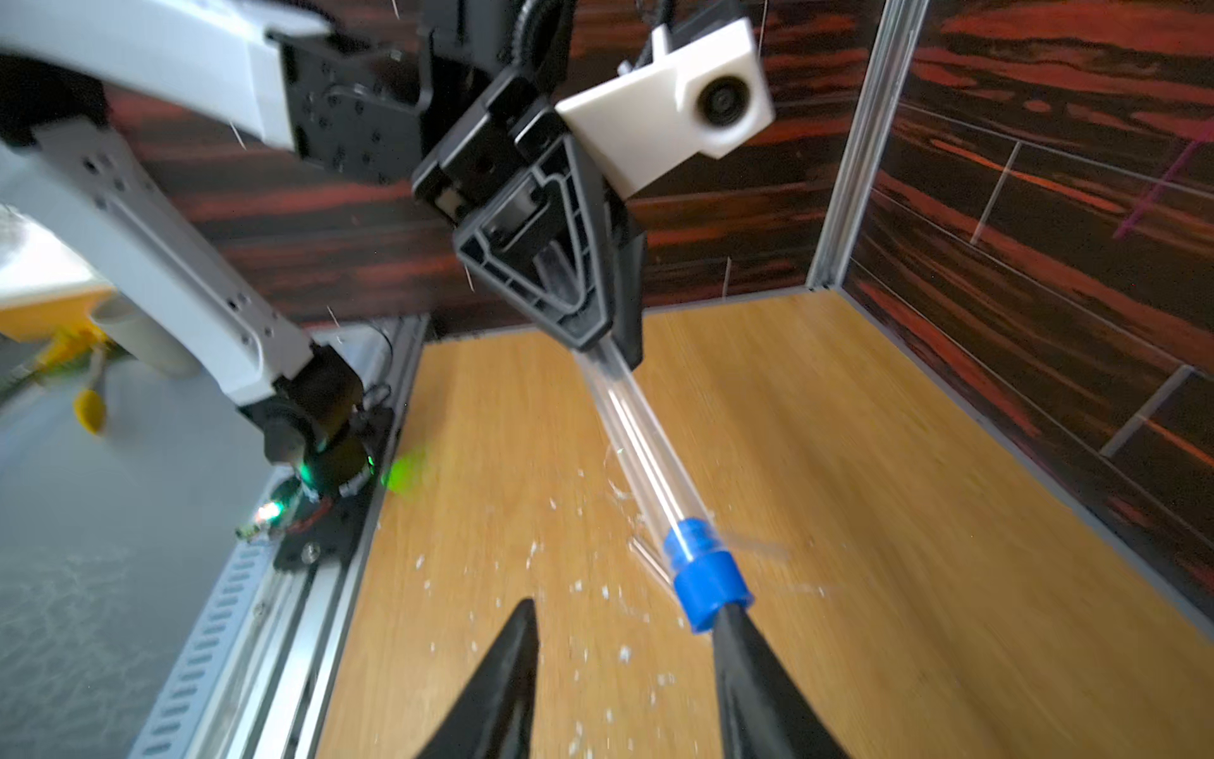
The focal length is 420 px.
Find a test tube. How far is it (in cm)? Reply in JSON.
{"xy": [710, 583], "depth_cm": 9.6}
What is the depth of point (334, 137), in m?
0.231
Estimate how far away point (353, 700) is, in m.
0.336
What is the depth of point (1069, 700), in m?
0.316
